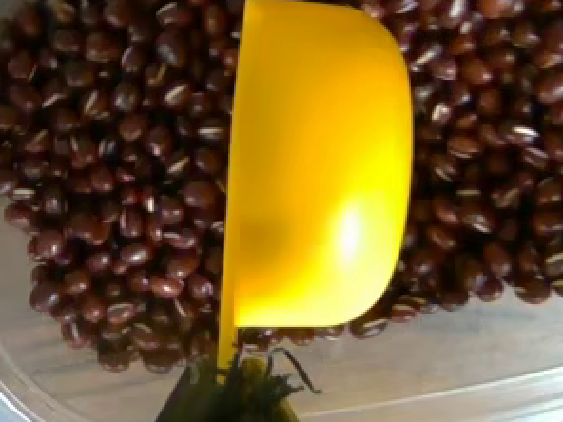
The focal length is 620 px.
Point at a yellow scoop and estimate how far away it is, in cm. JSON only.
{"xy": [322, 120], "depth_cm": 9.6}
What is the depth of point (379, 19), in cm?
12.4
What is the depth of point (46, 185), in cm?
13.8
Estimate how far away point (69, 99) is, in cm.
13.4
